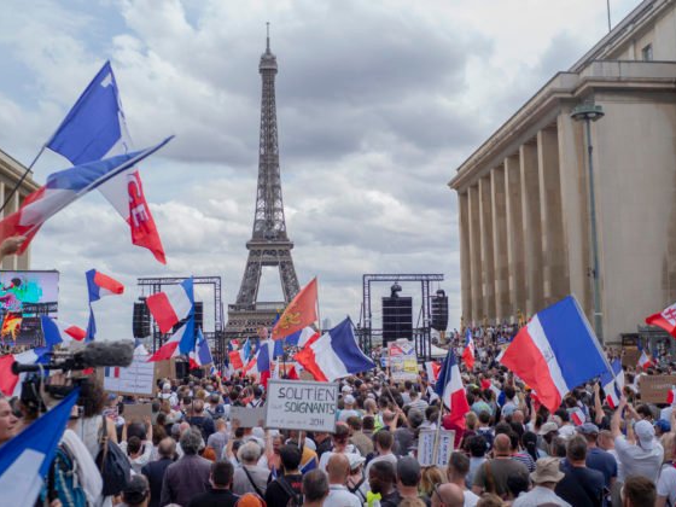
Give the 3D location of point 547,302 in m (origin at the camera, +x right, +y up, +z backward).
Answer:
(12.09, -2.82, -49.69)

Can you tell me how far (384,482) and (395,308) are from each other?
25.3 metres

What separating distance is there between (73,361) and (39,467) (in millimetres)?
574

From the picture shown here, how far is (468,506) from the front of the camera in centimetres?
671

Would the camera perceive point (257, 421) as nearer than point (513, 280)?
Yes

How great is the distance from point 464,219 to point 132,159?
226 feet

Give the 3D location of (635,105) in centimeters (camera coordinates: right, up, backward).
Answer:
(1566, 778, -4537)

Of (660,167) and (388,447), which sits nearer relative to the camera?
(388,447)

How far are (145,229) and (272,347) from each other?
1026cm

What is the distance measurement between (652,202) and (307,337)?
1171 inches

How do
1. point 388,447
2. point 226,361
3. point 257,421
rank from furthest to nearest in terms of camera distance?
point 226,361, point 257,421, point 388,447

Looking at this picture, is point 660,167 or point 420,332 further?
point 660,167

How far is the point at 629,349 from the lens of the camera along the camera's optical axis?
33.5 metres

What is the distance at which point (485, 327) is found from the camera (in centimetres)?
5747

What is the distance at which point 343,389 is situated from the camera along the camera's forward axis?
17.5 meters

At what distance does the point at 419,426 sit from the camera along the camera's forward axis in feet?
35.8

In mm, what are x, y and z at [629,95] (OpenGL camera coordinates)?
(15335, 8287, -45337)

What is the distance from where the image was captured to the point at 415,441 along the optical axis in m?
10.7

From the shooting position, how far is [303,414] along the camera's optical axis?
814 centimetres

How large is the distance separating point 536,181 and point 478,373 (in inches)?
1193

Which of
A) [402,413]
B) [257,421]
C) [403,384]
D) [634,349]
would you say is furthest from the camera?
[634,349]

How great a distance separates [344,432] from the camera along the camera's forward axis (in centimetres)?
853

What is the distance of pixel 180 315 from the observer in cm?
1912
